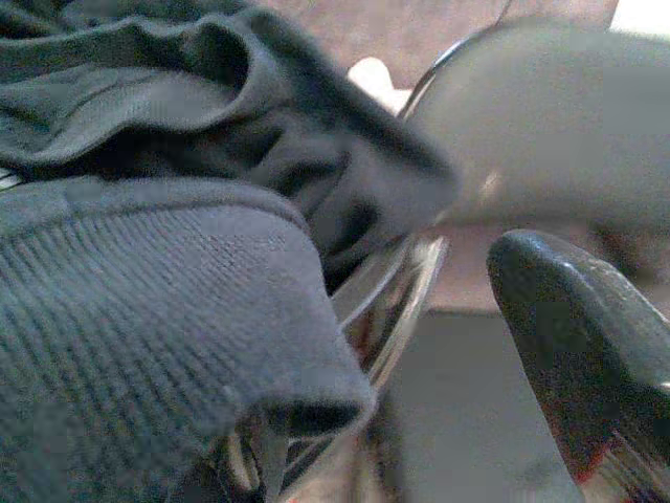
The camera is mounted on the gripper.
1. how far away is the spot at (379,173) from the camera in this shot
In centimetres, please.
14.0 cm.
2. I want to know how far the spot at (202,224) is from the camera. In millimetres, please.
70 mm.
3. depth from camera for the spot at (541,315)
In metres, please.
0.080 m.
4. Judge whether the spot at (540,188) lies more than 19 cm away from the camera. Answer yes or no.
Yes.
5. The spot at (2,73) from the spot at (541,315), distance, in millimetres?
161 mm.
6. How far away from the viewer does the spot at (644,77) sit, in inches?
15.1 in.
